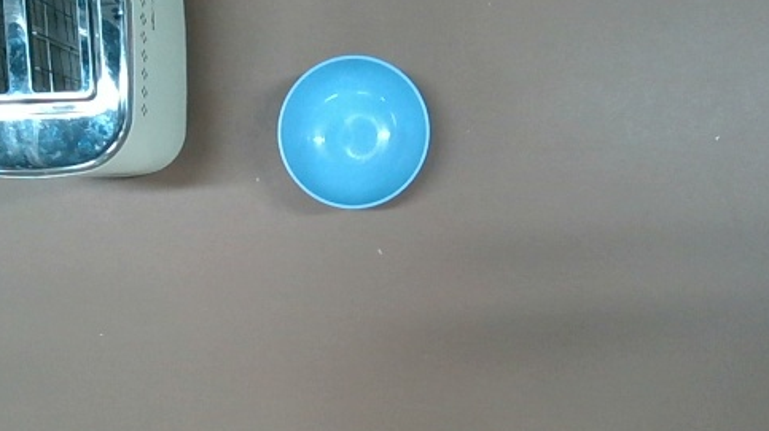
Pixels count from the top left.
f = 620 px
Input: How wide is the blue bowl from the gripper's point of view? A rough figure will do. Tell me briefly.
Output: 138 mm, roughly.
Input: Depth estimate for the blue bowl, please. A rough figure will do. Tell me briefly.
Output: It's roughly 589 mm from the lens.
